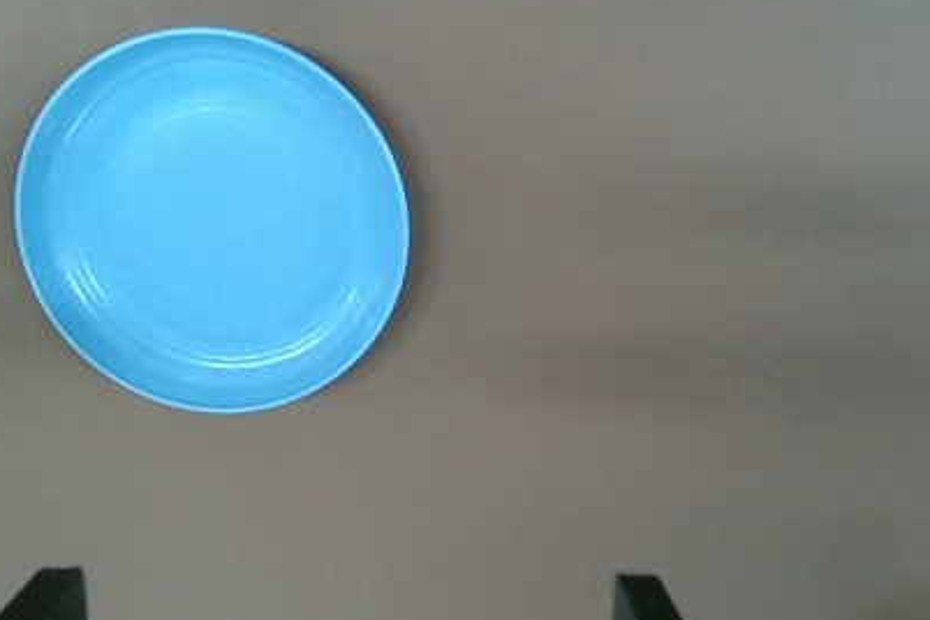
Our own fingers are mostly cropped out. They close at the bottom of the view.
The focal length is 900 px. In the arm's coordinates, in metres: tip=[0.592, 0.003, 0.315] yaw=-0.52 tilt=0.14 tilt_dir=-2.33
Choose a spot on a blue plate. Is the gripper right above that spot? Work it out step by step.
Blue plate: pixel (209, 223)
Where the gripper would land: (409, 239)
Gap right in the picture: about -0.105 m
Gap up in the picture: about 0.006 m
Picture right, in the arm's axes = (cos(yaw), sin(yaw)) = (cos(-0.52), sin(-0.52)) = (0.868, -0.497)
Picture up, in the arm's axes = (-sin(yaw), cos(yaw)) = (0.497, 0.868)
Move = gap right * picture right + gap up * picture up = -0.105 * (0.868, -0.497) + 0.006 * (0.497, 0.868) = (-0.088, 0.057) m
Goal = tip + move = (0.592, 0.003) + (-0.088, 0.057) = (0.504, 0.060) m
Length of the move = sqrt((-0.088)^2 + 0.057^2) = 0.105 m
Lined up (within 0.02 m)? 0.105 >= 0.02, so no
